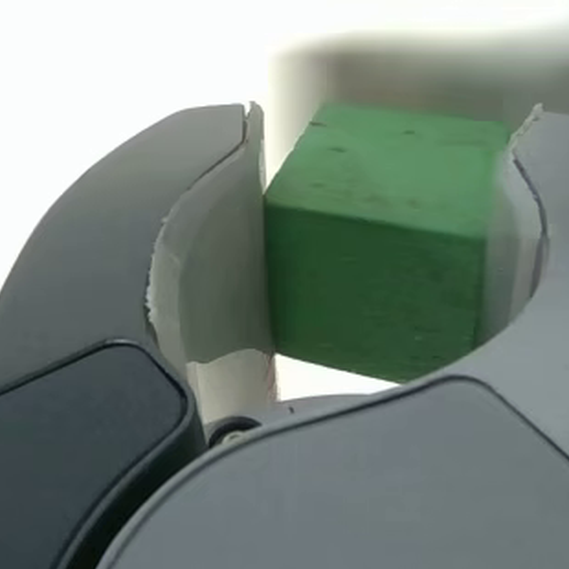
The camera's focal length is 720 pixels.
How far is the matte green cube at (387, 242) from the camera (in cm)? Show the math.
Actual size ≈ 3.4 cm
Edge pixels: (265, 224), (483, 257)
Apparent size = √((483 − 265)² + (257 − 224)²) = 220 px
Depth = focal length × actual size / apparent size = 720 × 3.4 / 220 = 11.1 cm
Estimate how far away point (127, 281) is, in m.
0.082
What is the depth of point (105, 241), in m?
0.088
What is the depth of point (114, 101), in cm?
18.8
